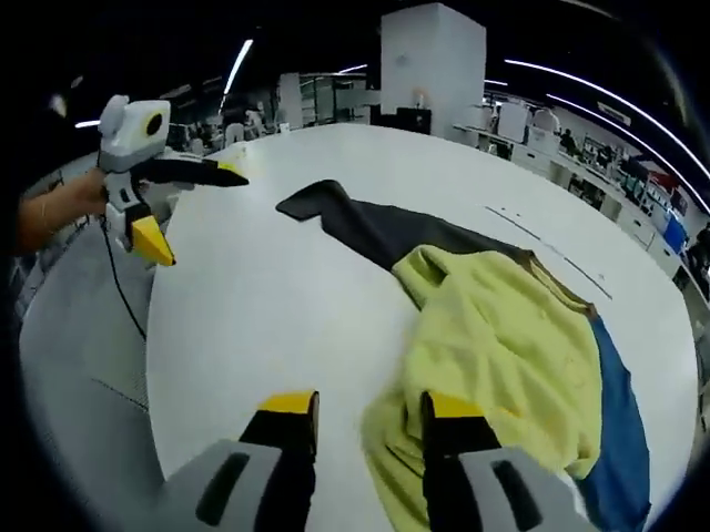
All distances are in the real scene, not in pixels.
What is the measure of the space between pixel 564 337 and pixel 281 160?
0.80 m

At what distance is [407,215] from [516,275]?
177 millimetres

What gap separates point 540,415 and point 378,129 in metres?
1.43

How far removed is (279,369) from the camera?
0.550 ft

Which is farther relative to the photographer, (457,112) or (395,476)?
(457,112)

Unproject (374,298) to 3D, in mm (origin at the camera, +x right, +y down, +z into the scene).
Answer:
(8, 13, 222)

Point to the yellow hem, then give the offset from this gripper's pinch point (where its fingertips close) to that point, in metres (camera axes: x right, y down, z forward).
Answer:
(391, 454), offset (0.005, 0.054, -0.006)

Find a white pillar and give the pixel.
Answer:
[433,61]

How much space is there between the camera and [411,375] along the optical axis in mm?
137

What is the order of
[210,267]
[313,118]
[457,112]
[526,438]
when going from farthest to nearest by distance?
[313,118] > [457,112] > [210,267] > [526,438]

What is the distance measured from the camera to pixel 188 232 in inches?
13.28

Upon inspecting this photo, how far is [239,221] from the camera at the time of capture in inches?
13.60

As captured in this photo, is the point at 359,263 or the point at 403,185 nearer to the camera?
the point at 359,263

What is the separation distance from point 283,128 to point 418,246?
152.4cm

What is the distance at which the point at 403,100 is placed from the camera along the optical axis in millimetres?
2035

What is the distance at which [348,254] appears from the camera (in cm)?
27.2

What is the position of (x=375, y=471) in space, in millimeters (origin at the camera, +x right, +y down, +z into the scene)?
(6, 119, 115)

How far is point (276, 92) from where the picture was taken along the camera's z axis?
369.7 cm

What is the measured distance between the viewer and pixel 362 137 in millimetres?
889
